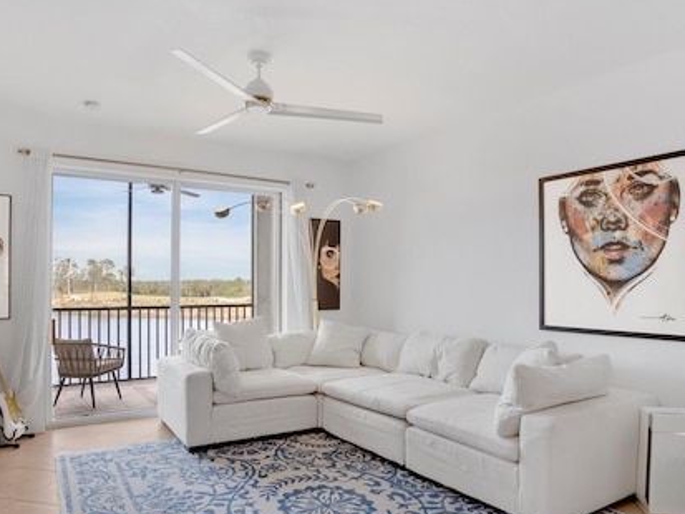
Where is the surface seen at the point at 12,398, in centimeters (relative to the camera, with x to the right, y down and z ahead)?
(-262, 113, 414)

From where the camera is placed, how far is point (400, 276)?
5316 mm

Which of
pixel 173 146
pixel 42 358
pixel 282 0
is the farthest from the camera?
pixel 173 146

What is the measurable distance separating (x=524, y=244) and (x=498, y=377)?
41.4 inches

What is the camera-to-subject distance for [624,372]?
11.2 ft

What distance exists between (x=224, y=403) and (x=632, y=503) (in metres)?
2.70

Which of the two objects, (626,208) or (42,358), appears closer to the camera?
(626,208)

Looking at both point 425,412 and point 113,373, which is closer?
point 425,412

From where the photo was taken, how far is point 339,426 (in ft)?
13.2

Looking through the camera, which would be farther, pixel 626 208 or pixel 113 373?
pixel 113 373

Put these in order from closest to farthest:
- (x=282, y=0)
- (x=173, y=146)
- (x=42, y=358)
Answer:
(x=282, y=0) → (x=42, y=358) → (x=173, y=146)

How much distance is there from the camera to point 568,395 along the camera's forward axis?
2.79m

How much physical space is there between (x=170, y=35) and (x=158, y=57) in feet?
1.06

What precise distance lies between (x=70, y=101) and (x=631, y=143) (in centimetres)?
401

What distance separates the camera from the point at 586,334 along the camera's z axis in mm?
3621

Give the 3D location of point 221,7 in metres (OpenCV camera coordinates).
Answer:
(-0.61, -1.25, 2.71)

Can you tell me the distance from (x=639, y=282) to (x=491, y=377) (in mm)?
1141

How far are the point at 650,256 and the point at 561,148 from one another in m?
1.03

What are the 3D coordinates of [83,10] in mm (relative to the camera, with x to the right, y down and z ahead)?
(-1315, -1246, 2740)

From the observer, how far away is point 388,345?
4787mm

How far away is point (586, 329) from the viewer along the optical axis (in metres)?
3.60

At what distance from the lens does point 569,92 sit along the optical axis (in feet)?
12.4

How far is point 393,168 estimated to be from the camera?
5.47m
